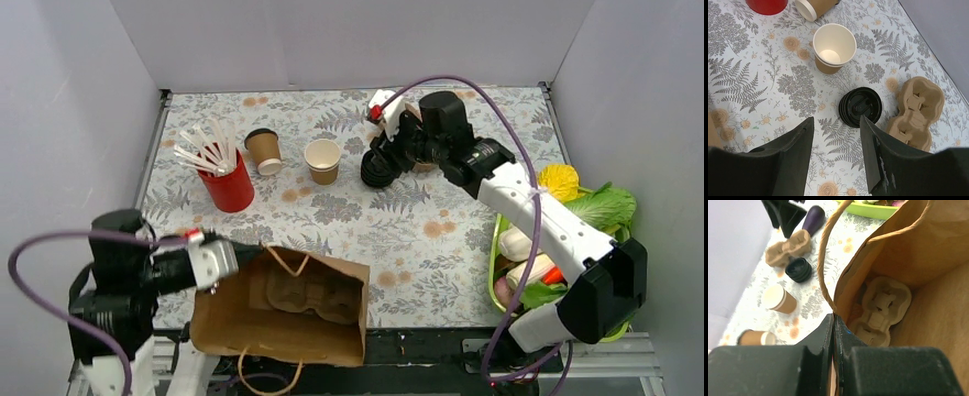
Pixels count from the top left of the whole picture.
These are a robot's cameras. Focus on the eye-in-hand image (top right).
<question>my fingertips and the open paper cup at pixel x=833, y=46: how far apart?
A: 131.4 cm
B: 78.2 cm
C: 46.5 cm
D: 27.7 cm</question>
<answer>D: 27.7 cm</answer>
